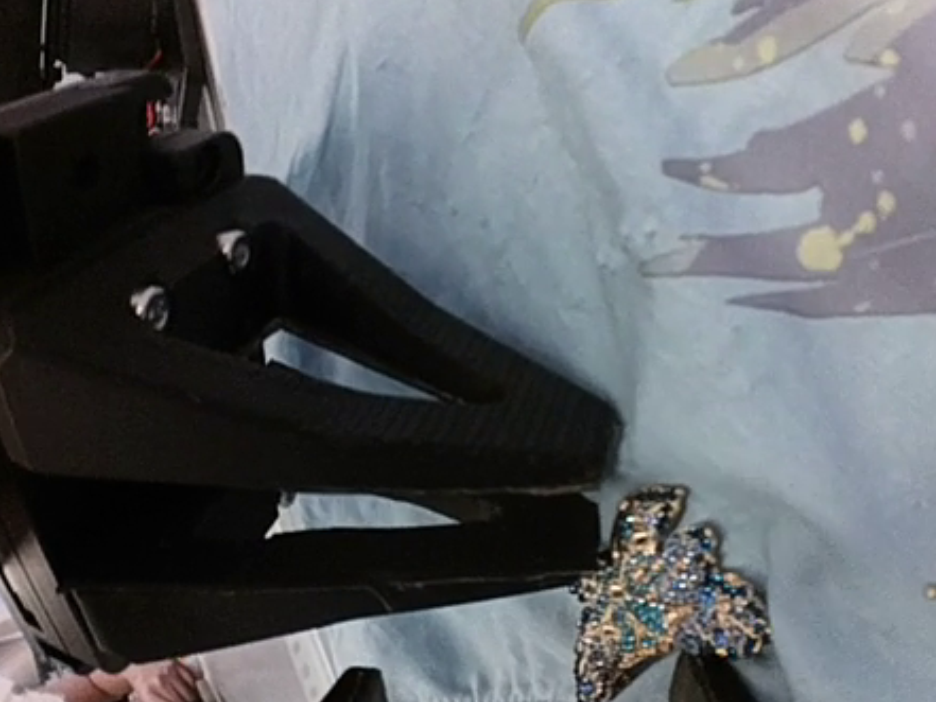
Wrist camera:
**For the brooch to come late in a sideways sweep across the picture, which side should the sweep start on, left or right?**
left

**Should the camera swing right or left to carry the brooch away from the centre of the view?**
left

**Sharing only one half of the picture, right or left, which half would mostly leave out the light blue T-shirt located at (803, 134)?**
left

